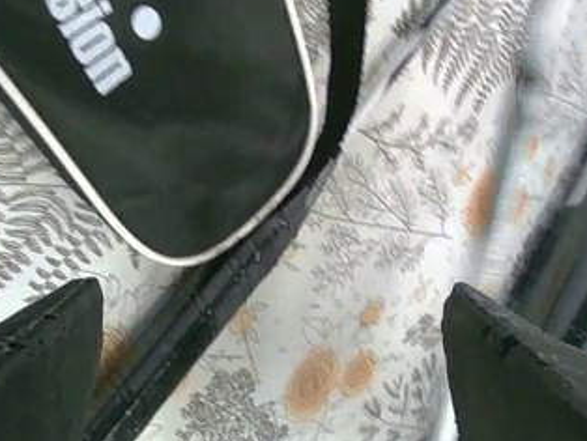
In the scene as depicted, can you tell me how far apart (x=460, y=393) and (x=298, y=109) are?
18.1cm

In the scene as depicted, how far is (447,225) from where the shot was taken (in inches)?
17.83

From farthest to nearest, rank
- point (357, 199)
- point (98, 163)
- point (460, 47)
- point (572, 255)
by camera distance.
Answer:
point (572, 255), point (460, 47), point (357, 199), point (98, 163)

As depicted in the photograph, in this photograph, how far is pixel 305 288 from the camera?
1.216 ft

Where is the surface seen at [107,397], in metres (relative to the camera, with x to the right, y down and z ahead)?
(-0.072, 0.068, 0.280)

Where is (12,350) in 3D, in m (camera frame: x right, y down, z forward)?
(-0.040, 0.018, 0.103)

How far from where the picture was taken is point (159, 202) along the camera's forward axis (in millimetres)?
263

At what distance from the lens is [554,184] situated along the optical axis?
0.546 metres

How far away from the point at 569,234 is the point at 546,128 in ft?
0.278

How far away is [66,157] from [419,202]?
0.240 meters

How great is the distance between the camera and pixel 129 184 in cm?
25.3

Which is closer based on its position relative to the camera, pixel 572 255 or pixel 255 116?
pixel 255 116

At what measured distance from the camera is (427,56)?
388mm

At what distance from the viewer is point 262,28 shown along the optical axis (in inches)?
10.75

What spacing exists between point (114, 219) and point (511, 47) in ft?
0.969

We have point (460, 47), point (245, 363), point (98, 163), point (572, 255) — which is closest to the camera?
point (98, 163)

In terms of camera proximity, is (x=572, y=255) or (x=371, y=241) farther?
(x=572, y=255)

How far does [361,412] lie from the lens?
1.457 feet

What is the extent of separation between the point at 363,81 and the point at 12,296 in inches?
7.56

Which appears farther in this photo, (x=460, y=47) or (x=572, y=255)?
(x=572, y=255)

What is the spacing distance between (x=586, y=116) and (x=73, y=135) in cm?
43.6

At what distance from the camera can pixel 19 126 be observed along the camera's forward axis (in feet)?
0.782

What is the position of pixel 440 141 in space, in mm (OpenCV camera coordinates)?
(84, -46, 421)
